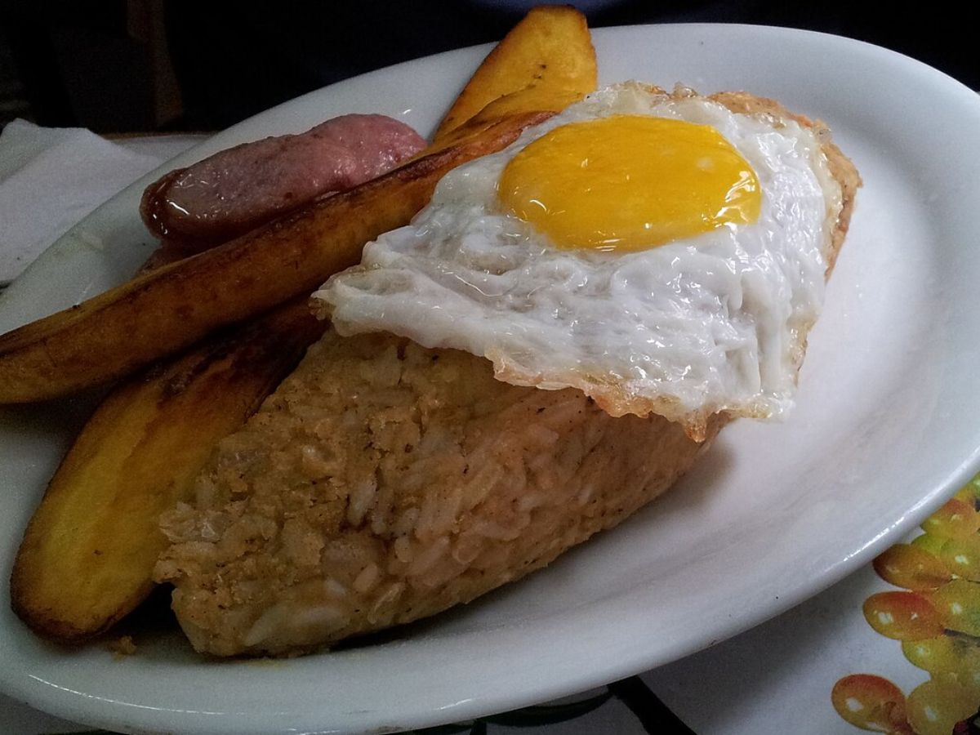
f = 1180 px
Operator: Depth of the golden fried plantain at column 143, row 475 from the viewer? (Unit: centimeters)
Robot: 23.3
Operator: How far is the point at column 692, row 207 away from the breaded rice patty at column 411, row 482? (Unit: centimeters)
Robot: 7.8
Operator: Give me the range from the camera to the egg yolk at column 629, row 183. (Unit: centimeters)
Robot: 23.8
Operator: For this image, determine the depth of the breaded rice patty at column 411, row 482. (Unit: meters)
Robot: 0.221
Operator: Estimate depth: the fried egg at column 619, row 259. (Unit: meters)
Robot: 0.232
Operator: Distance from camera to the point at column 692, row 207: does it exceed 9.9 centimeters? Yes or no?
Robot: Yes.
